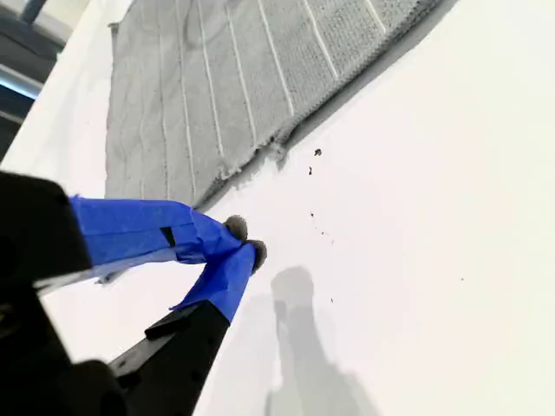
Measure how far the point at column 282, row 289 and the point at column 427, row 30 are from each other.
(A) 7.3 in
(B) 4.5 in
B

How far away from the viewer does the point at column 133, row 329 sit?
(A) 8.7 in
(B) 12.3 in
A

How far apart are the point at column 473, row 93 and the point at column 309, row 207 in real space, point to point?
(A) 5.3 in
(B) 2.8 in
B

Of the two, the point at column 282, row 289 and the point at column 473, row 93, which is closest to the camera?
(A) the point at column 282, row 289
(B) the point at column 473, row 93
B

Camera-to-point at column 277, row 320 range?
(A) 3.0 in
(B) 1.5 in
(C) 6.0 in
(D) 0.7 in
C

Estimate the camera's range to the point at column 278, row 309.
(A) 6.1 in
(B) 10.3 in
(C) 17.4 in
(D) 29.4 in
A

